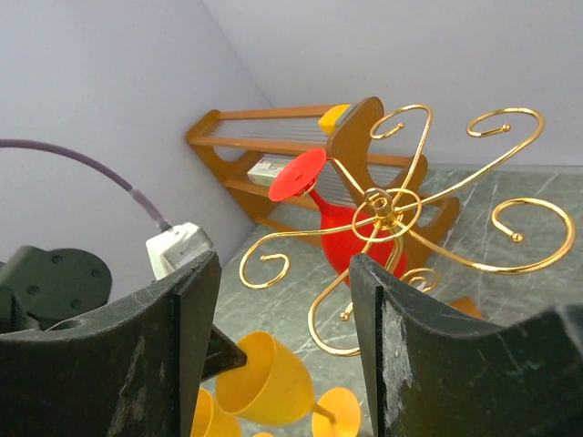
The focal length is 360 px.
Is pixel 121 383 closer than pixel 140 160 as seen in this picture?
Yes

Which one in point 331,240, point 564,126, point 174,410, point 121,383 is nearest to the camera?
point 121,383

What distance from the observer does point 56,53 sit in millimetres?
651

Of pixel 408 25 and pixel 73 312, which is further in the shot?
pixel 408 25

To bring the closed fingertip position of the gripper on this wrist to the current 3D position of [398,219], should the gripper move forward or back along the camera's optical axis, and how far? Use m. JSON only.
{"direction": "forward", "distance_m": 0.129}

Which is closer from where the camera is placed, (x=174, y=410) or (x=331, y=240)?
(x=174, y=410)

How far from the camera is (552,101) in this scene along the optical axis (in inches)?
22.11

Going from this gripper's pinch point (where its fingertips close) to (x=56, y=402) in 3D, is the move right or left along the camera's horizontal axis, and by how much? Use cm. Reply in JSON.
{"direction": "left", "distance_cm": 3.3}

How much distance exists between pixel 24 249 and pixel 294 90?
0.74m

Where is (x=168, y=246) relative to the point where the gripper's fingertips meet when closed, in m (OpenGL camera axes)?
(-0.111, -0.010, -0.165)

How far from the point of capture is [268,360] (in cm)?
38.7

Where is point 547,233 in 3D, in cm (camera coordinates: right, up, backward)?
(38.3, -2.7, -54.4)

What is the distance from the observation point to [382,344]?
0.09 metres

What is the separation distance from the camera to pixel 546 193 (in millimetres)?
595

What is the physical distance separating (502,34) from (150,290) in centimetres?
62.5

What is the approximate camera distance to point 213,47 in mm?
848

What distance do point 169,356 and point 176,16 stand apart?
2.863 ft

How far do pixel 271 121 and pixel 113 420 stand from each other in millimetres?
641

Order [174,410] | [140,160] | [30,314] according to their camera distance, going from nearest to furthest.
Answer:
[174,410] → [30,314] → [140,160]

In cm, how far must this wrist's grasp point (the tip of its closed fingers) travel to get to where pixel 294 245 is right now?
68.9

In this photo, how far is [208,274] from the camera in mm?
130

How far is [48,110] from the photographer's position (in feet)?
2.14

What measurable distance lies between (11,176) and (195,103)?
39.1 centimetres

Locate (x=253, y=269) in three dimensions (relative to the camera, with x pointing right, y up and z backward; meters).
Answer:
(-0.106, -0.128, -0.850)

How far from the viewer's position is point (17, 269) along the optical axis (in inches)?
9.19

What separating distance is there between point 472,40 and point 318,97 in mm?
375

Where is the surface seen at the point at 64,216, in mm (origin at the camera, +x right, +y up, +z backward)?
(-456, -1, -691)
